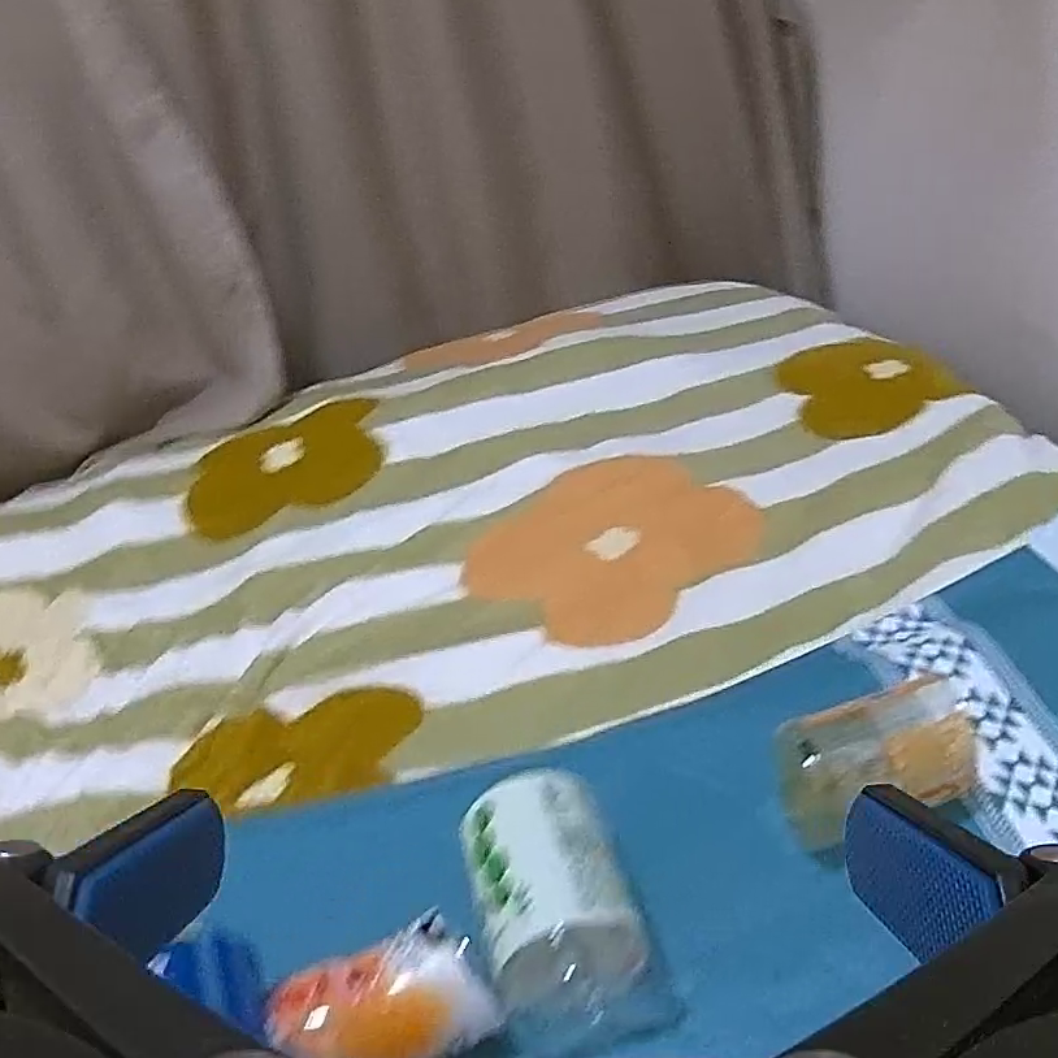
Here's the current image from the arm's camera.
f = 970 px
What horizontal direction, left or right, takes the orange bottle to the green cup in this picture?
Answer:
right
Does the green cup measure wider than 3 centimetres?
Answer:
yes
